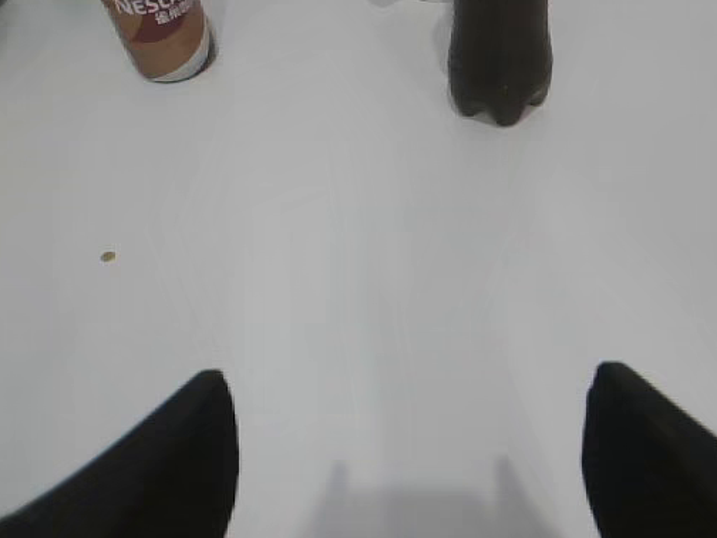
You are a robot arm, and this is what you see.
- To line the hand up with the dark cola bottle at 500,37, how far left or right, and how far up or down?
- right: 4.4 cm and up: 4.0 cm
- Along the gripper's pointing direction, how far is the fingertip plane from the dark cola bottle at 500,37?
- around 22.9 cm
